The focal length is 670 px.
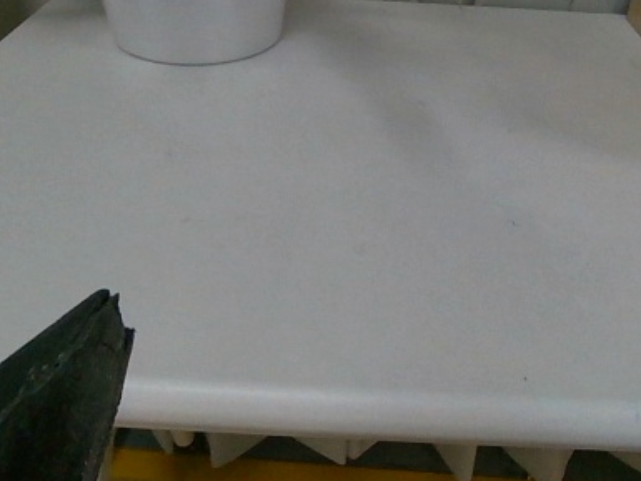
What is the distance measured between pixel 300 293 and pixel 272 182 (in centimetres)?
9.6

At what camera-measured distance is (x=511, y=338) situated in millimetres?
299

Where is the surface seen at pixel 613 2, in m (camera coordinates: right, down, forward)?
(0.289, -0.235, 0.633)

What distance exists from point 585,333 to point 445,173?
5.48 inches

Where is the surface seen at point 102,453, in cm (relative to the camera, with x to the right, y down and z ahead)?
(-3.1, 3.0, 9.7)

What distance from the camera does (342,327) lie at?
11.80 inches

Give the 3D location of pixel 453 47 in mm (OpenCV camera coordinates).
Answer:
(114, -165, 556)

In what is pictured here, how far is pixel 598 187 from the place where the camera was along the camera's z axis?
0.402 m

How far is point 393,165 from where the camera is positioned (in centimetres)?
41.0

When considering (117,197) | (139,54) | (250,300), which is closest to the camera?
(250,300)

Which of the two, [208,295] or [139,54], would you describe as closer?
[208,295]

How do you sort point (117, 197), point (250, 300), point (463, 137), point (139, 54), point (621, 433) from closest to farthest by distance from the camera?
point (621, 433) → point (250, 300) → point (117, 197) → point (463, 137) → point (139, 54)

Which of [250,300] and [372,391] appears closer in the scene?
[372,391]

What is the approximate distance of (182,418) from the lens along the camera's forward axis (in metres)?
0.269

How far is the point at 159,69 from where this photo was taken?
50.0 centimetres

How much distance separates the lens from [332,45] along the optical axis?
0.546 m

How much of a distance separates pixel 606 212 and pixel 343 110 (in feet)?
0.608

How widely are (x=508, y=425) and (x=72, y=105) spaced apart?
1.141 feet

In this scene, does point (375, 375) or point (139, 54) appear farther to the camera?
point (139, 54)

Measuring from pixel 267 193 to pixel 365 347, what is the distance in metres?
0.125

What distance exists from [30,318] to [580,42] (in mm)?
509

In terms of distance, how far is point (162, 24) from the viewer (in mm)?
480

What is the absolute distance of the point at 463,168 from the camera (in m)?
0.410
